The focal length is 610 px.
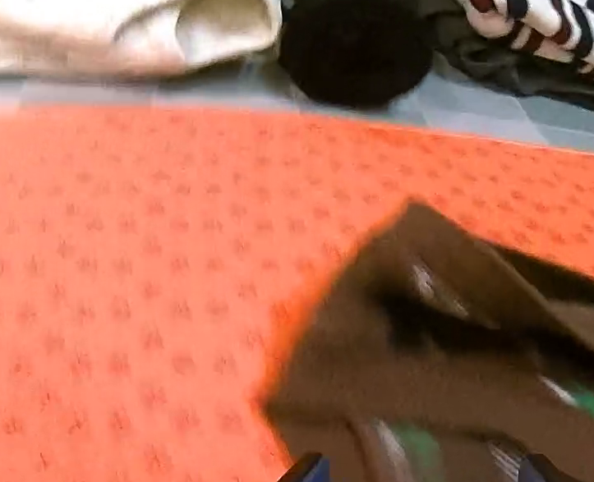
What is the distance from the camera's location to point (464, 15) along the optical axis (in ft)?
1.653

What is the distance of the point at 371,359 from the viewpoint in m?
0.251

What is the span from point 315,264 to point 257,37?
0.631 feet

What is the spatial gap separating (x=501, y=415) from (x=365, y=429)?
0.197 feet

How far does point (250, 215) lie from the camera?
0.332m

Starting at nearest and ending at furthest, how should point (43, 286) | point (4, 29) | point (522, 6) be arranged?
point (43, 286) → point (4, 29) → point (522, 6)

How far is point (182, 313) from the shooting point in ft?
0.908

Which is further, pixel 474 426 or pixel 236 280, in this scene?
pixel 236 280

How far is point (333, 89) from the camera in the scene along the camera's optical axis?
16.62 inches

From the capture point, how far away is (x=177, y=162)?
14.06 inches

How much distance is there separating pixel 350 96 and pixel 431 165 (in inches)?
3.11

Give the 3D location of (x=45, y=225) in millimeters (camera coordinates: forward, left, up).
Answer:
(306, 133, 11)

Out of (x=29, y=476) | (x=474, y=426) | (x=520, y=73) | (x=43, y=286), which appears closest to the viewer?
(x=29, y=476)

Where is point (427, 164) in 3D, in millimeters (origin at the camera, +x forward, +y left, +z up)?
(397, -84, 51)

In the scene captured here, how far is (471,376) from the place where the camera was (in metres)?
0.254

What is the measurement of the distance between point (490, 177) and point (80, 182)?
261 mm

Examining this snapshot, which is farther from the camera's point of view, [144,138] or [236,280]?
[144,138]

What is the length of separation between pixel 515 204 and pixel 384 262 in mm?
173

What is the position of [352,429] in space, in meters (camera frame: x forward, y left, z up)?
(0.236, -0.021, -0.075)

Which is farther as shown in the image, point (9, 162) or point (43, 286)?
point (9, 162)

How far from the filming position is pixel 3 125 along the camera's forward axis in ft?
1.199

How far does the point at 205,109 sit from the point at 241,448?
0.801ft

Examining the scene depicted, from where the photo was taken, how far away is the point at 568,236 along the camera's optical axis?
1.200 feet
